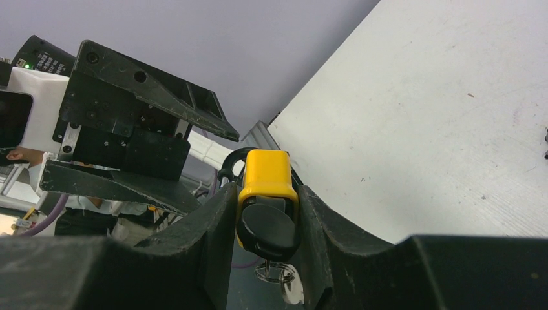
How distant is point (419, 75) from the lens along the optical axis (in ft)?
1.86

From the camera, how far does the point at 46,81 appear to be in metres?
0.20

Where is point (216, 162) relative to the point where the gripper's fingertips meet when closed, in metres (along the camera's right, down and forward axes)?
(-0.111, -0.002, 0.432)

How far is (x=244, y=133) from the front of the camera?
89.9cm

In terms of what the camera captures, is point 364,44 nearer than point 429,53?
No

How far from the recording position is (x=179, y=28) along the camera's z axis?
0.66 meters

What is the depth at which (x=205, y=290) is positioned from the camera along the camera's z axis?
7.4 cm

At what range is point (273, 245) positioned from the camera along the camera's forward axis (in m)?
0.10

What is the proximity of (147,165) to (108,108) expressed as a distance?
0.06m

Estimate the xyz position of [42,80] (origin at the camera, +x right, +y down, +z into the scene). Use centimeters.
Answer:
(-16.2, -5.2, 19.6)

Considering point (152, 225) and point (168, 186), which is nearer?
point (168, 186)

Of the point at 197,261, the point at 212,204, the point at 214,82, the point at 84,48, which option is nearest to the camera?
the point at 197,261

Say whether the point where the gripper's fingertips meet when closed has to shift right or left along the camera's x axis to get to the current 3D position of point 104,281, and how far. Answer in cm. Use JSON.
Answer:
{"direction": "left", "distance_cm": 1.8}

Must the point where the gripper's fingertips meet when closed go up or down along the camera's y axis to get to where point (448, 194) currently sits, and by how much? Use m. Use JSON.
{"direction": "down", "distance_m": 0.046}

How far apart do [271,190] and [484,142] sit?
45.7 cm

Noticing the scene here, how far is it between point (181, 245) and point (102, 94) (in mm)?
187

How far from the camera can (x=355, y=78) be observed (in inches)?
27.12

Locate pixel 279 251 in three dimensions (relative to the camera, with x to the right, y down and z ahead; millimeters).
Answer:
(3, 36, 105)

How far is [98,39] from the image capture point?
2.009ft

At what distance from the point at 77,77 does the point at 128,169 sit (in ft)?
0.26

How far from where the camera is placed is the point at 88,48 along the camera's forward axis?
7.34 inches

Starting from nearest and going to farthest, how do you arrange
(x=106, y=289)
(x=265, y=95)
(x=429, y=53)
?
(x=106, y=289), (x=429, y=53), (x=265, y=95)

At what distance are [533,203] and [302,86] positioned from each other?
62.4cm

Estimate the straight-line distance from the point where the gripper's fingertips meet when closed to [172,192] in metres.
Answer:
0.10

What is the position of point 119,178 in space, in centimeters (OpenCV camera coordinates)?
(-11.4, 1.8, 20.8)

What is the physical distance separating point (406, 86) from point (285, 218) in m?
0.56

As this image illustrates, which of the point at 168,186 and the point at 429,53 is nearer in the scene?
the point at 168,186
